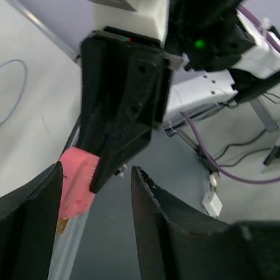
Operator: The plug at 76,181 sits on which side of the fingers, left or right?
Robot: left
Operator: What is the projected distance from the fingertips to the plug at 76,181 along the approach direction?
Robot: roughly 0.6in
